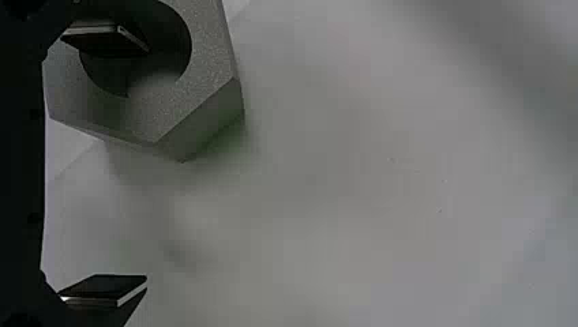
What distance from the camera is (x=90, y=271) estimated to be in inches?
7.15

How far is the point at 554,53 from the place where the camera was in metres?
0.213

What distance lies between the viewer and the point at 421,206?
19.5 centimetres

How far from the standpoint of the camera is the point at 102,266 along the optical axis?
18.2cm

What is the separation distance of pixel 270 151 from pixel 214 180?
1.60 inches

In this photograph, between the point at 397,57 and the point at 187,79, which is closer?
the point at 187,79

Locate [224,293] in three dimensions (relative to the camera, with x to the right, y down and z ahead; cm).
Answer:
(-4.1, 7.9, 18.2)

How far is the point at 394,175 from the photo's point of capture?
196 millimetres

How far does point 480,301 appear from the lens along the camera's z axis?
19.2 centimetres

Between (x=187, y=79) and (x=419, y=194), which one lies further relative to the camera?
(x=419, y=194)

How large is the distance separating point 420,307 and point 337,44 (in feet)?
0.605

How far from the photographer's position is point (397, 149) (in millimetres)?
198

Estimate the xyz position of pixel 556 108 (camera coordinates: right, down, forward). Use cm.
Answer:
(19.1, -4.2, 20.9)

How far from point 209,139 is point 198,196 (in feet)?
0.123

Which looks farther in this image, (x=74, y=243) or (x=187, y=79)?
(x=74, y=243)

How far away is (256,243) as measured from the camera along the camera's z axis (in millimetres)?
187

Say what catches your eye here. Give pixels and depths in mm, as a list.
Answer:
- hex nut (205, 68): 141 mm

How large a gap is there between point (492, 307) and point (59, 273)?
0.916 ft
